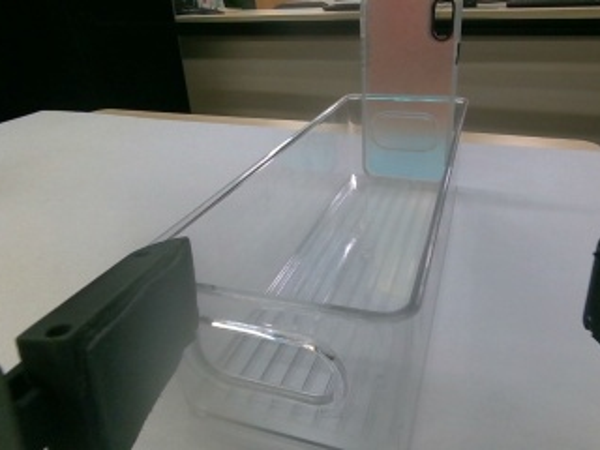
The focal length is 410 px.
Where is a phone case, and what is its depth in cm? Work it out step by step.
Pixel: (411, 85)
Edge pixels: (364, 90), (454, 90)
Span in the image = 454 - 364 = 90 px
Real span: about 7.1 cm
Depth = focal length * real span / span in the image = 410 * 7.1 / 90 = 32.3 cm
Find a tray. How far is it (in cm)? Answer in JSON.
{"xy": [267, 366], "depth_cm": 19.2}
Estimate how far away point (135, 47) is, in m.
1.309
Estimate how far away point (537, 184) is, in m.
0.342
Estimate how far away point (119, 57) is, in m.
1.320
